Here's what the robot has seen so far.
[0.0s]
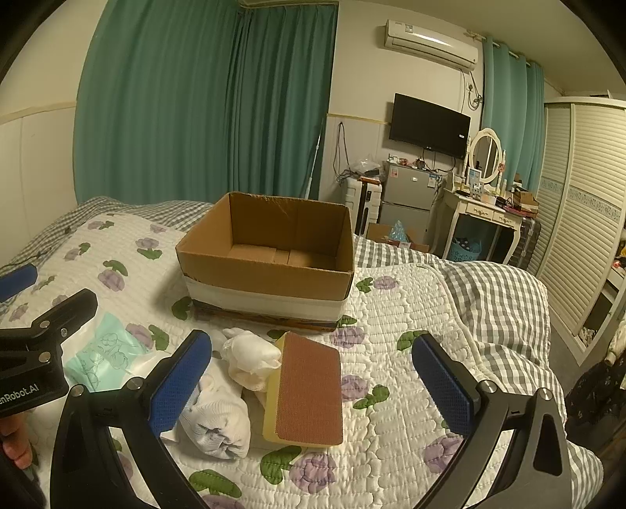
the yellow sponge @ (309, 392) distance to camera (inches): 7.7
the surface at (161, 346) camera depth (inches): 10.4
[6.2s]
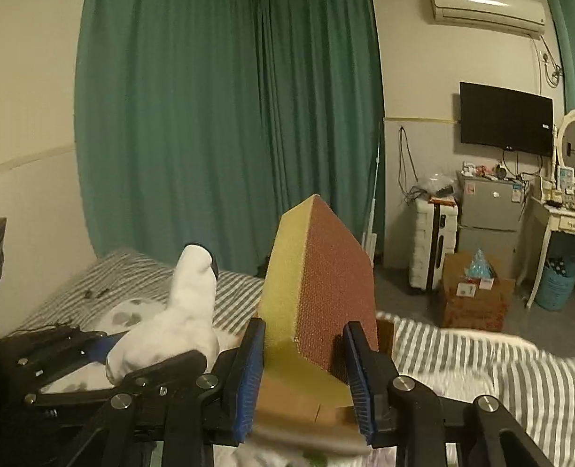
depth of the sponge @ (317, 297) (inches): 4.7
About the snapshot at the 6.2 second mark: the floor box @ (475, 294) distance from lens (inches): 50.3
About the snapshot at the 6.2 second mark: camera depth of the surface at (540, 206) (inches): 52.7
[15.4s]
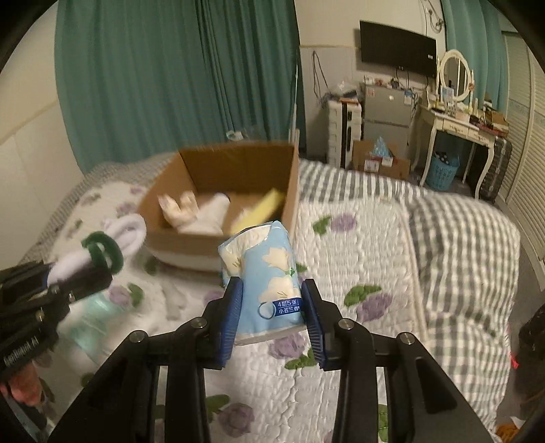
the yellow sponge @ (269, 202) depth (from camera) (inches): 11.4
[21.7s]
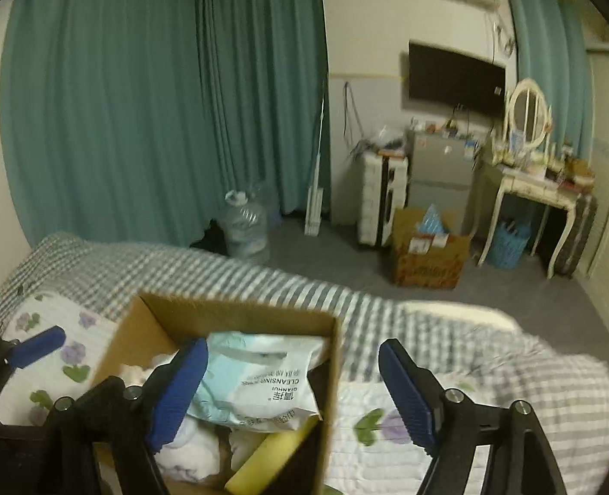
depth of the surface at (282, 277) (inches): 17.5
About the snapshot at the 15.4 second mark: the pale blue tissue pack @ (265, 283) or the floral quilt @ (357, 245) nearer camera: pale blue tissue pack
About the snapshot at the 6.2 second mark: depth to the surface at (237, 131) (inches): 75.5
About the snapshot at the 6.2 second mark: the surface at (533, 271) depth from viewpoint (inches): 58.6
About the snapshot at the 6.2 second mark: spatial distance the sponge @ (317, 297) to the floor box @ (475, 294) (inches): 60.7
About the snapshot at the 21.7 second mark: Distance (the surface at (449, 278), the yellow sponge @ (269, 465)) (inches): 57.7
